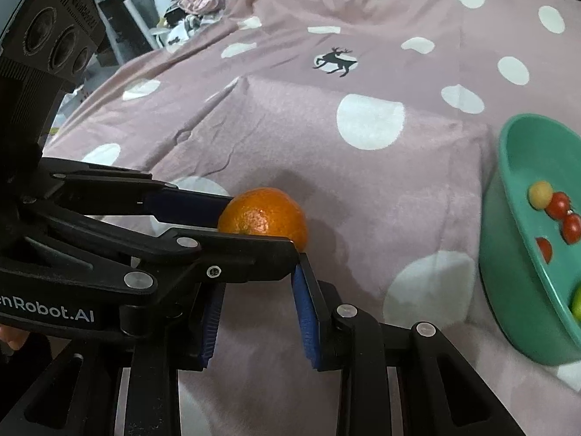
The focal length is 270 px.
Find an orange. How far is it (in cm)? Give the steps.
Position in the image: (260, 210)
Opposite edges: (228, 205), (306, 225)
Apparent span = √((306 − 228)² + (225 − 205)²) = 81 px
Actual span ≈ 3.9 cm
Distance from the camera = focal length × actual span ÷ apparent span = 270 × 3.9 ÷ 81 = 13.0 cm
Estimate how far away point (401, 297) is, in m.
0.15
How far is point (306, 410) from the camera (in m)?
0.10
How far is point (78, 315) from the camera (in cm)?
4.5
